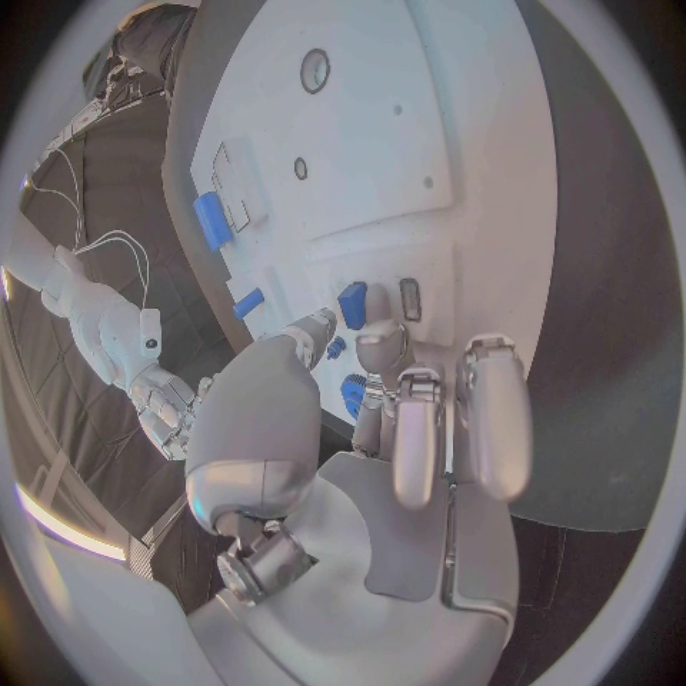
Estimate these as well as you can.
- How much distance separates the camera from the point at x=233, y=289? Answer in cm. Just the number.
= 28.1
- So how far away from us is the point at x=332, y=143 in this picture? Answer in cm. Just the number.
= 8.7
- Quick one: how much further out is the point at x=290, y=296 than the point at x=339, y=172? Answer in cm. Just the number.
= 11.0
